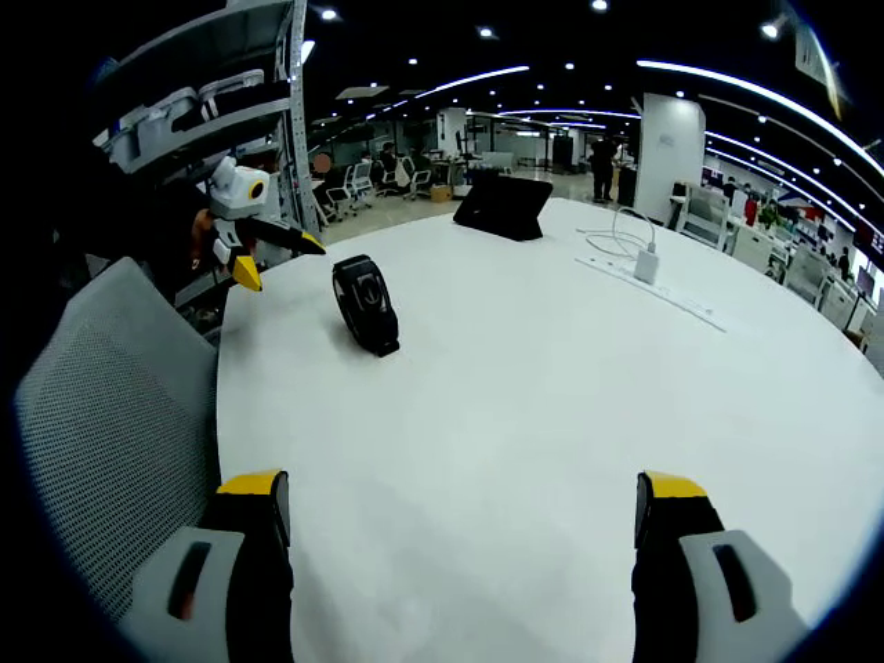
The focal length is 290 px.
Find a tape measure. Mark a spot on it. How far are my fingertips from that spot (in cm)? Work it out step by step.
Where the fingertips would meet: at (462, 473), depth ≈ 12.5 cm
Tape measure: at (366, 304), depth ≈ 27.6 cm
Forward = object depth - fingertip depth = 27.6 - 12.5 = 15.1 cm
Right of the fingertips ≈ -8.9 cm
Down from the fingertips ≈ -9.5 cm
Distance = √(forward² + right² + down²) = √(15.1² + (-8.9)² + (-9.5)²) = 19.9 cm
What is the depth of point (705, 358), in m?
0.257
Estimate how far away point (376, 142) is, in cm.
527.7
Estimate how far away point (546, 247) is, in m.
0.534
